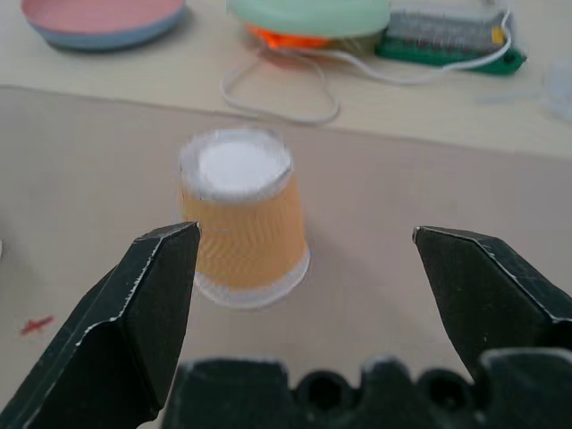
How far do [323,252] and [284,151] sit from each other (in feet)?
0.260

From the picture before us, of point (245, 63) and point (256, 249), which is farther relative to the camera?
point (245, 63)

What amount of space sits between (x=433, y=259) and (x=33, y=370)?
8.8 centimetres

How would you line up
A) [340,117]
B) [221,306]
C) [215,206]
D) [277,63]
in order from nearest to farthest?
1. [215,206]
2. [221,306]
3. [340,117]
4. [277,63]

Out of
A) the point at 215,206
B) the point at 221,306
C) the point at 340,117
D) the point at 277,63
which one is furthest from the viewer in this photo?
the point at 277,63

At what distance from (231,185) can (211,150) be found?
0.030 m

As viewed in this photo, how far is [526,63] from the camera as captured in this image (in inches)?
16.40

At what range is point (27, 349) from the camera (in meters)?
0.191

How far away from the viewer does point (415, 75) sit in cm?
39.0

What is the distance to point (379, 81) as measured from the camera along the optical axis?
1.264 ft

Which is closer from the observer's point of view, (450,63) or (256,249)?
(256,249)

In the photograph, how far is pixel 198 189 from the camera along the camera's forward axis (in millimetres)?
164

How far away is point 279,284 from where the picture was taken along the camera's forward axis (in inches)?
8.19

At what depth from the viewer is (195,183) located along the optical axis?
0.547 feet

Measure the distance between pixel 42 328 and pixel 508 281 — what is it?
229mm

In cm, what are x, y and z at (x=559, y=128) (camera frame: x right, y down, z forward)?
(26.9, -8.3, 33.5)

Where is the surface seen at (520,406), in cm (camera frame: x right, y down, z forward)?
(3.3, 2.7, 4.8)

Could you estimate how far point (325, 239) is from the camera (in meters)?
0.240

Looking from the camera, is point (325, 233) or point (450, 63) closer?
point (325, 233)

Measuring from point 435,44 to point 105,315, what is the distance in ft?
1.490

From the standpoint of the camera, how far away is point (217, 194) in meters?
0.162

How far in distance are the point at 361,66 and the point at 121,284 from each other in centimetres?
40.1

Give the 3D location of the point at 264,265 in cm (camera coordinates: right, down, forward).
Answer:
(-0.9, 2.8, 19.4)
